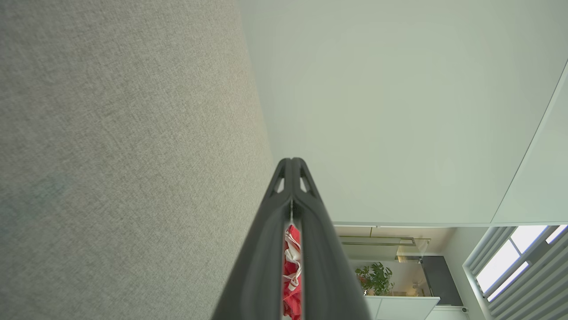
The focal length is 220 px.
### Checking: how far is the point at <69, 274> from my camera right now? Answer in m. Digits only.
0.121

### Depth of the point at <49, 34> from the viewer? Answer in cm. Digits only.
11.1

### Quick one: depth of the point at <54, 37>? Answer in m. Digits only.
0.114

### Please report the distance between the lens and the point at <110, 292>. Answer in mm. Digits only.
144

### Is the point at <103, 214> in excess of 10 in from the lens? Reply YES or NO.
NO.

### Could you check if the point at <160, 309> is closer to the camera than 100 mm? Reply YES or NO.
NO.

